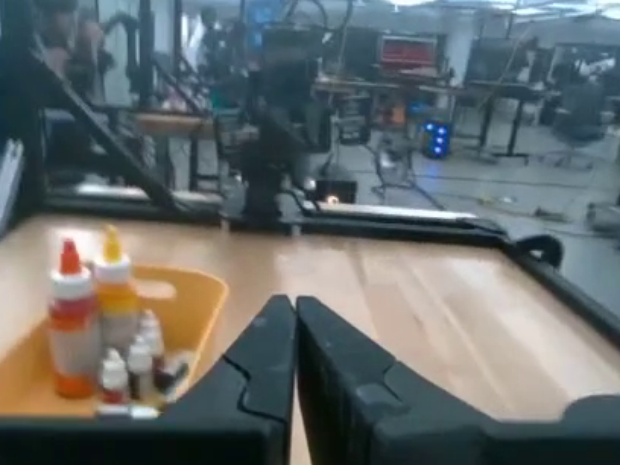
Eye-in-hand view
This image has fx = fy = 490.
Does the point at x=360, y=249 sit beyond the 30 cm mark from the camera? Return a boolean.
True
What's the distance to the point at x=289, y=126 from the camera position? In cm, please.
Approximately 56.0 cm.
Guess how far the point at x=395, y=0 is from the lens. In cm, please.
352.7 cm.
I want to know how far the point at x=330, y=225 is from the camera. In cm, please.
I'd estimate 77.2 cm.
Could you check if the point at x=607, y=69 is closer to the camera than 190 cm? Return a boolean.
False
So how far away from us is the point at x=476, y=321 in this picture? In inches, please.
About 21.6 in.
